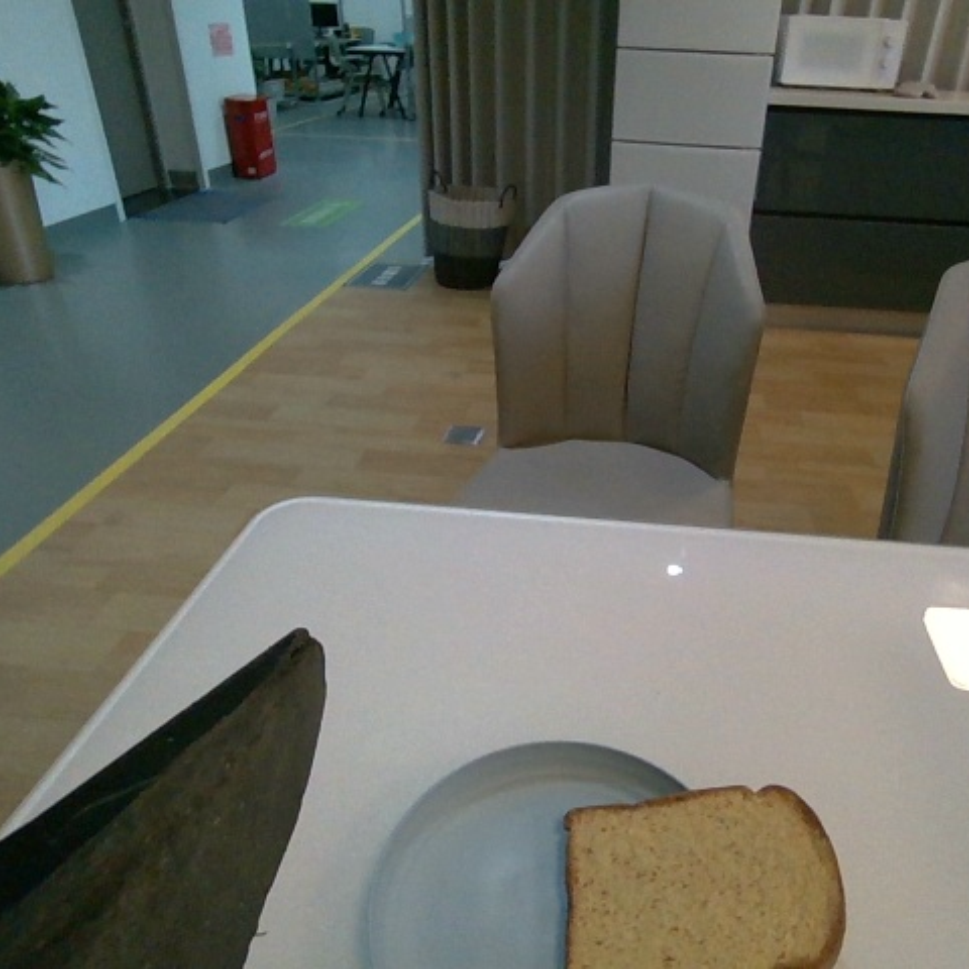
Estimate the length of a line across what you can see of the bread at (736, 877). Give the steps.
Physical size ≈ 14.2 cm
Opposite edges: (568, 877), (838, 877)
Apparent size = 838 - 568 = 270 px
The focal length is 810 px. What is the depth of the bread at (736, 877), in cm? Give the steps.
Depth = focal length * physical size / apparent size = 810 * 14.2 / 270 = 42.6 cm
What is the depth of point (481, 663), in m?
0.611
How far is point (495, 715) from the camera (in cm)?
56.0
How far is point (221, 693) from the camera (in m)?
0.084
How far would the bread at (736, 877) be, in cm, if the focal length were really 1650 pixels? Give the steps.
Depth = focal length * physical size / apparent size = 1650 * 14.2 / 270 = 86.8 cm
